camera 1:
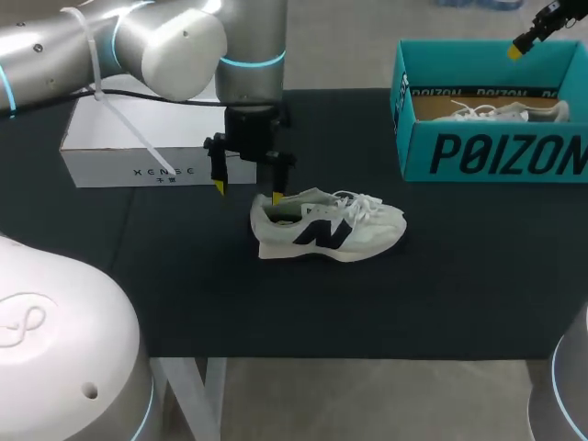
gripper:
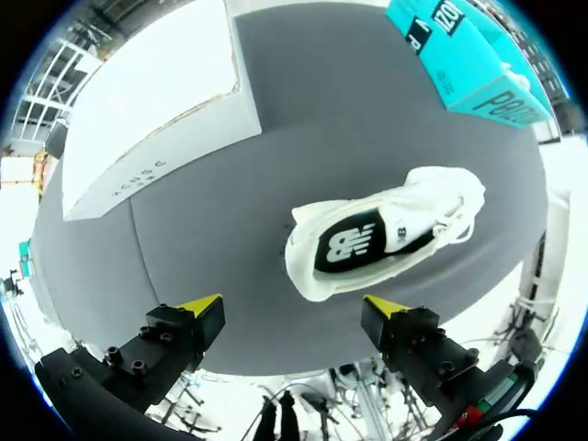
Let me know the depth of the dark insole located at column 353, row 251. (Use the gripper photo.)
about 19.7 cm
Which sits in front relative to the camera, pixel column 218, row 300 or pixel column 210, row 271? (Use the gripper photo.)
pixel column 218, row 300
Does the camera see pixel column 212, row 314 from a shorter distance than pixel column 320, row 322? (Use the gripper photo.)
yes
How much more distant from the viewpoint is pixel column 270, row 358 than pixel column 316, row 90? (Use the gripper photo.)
about 4.7 cm
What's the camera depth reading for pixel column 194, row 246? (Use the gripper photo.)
about 24.7 cm
